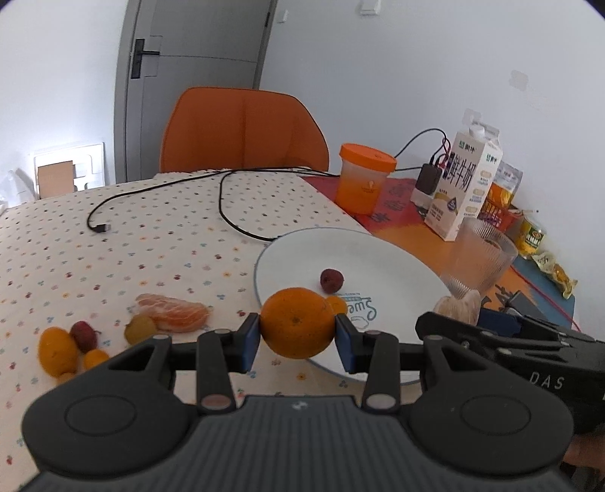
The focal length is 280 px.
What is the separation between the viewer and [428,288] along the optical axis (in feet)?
0.95

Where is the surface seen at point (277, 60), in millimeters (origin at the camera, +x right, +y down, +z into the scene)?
(-124, -1108, 1348)

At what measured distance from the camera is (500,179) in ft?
1.91

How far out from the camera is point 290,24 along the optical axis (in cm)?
118.5

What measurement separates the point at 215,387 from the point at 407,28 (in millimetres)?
1114

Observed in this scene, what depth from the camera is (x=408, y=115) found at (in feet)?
2.71

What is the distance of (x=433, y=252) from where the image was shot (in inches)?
17.35

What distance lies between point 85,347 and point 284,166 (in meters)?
0.72

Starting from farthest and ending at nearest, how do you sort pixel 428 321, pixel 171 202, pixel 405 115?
pixel 405 115, pixel 171 202, pixel 428 321

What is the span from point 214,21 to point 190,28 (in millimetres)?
155

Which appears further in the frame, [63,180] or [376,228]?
[63,180]

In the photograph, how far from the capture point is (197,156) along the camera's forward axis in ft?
2.06

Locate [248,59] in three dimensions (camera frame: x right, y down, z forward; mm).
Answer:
(-308, -1189, 1414)

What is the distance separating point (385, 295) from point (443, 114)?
0.73 meters

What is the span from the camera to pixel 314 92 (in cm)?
117.4

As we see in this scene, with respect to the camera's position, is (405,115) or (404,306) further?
(405,115)

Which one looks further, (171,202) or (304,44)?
(304,44)

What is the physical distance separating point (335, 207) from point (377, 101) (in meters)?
0.70

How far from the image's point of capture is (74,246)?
0.27 meters

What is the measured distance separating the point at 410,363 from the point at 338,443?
0.192 feet

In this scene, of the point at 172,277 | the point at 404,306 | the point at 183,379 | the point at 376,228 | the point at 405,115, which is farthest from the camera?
the point at 405,115

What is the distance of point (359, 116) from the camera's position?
3.293ft

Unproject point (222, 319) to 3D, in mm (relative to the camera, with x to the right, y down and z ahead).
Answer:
(-68, 59, 239)
